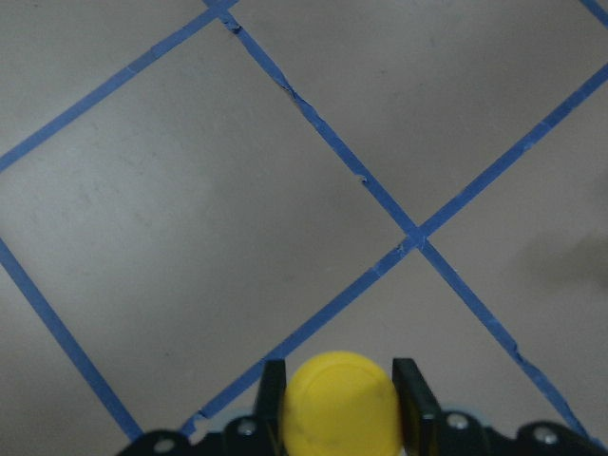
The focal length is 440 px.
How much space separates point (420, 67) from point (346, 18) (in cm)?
7.1

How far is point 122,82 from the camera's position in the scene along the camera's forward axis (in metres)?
0.344

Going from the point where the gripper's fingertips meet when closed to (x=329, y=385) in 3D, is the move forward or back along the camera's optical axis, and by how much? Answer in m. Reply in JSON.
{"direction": "back", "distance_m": 0.020}

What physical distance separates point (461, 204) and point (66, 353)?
307 mm

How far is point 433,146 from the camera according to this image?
33.9 centimetres

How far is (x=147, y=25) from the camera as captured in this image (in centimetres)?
35.1

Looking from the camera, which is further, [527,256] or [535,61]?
[535,61]

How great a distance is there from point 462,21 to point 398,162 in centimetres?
13.0

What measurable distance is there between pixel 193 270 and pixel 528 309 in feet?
0.809

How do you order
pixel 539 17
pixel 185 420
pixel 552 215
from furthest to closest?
pixel 539 17 → pixel 552 215 → pixel 185 420

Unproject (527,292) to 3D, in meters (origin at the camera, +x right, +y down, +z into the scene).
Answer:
(0.163, 0.046, 0.324)

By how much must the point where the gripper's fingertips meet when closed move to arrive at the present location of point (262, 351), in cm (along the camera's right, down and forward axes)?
(-4.2, 3.0, 15.5)

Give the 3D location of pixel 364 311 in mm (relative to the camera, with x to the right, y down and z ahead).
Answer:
(43, 59, 321)

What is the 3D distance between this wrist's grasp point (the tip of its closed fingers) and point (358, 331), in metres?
0.161

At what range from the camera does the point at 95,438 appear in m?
0.306

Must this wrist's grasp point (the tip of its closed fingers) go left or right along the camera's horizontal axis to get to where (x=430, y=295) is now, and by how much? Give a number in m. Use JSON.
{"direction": "right", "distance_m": 0.080}

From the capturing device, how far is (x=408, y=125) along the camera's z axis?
341 millimetres

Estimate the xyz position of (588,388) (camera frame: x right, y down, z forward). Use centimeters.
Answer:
(20.3, 11.4, 31.5)

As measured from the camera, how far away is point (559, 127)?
0.342 meters

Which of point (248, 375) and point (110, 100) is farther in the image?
point (110, 100)

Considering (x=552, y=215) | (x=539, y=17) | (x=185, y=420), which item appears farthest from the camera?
(x=539, y=17)

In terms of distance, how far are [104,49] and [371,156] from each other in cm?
22.7

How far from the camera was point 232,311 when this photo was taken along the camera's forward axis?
32.0 centimetres

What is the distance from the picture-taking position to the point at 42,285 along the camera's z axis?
0.321 metres

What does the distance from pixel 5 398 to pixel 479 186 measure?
37.6 centimetres

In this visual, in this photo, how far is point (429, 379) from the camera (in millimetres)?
314

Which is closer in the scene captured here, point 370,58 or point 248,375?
point 248,375
